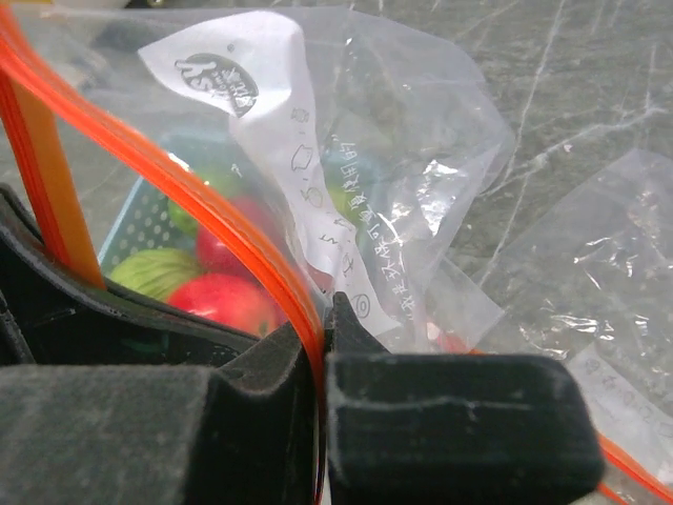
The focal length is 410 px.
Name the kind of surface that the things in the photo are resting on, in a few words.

A grey, marble-look surface with pale veins.

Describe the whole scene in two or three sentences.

Black gripper parts fill the lower part of the view, close to a clear plastic bag with an orange-red edge and white and black printing. Behind the bag, red and green fruit sit in a pale bluish-green basket with holes. Another clear plastic bag with an orange edge lies to the right on a grey, veined surface.

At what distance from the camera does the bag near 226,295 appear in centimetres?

27.1cm

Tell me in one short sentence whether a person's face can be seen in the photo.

No, there is no face in view.

